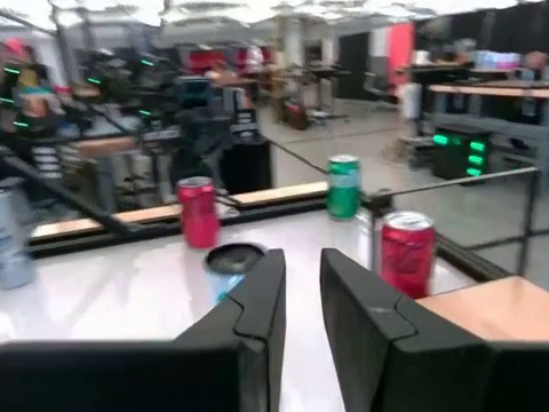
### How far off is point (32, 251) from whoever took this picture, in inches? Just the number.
26.7

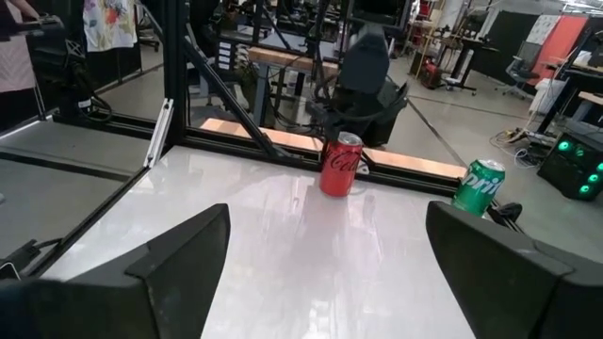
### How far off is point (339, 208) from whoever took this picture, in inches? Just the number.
23.3

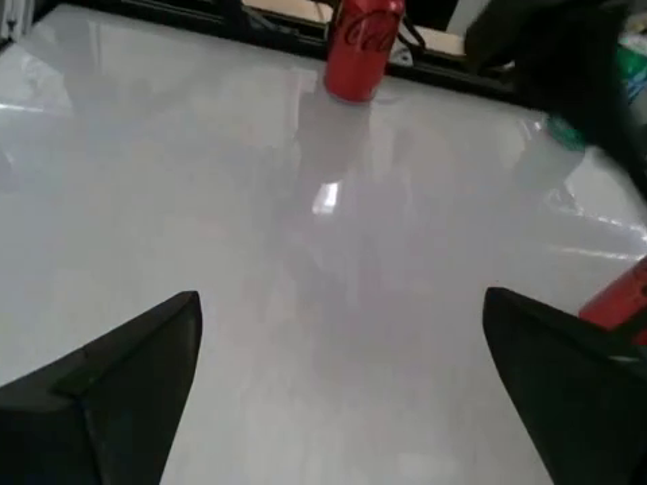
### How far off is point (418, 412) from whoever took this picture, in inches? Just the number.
11.4

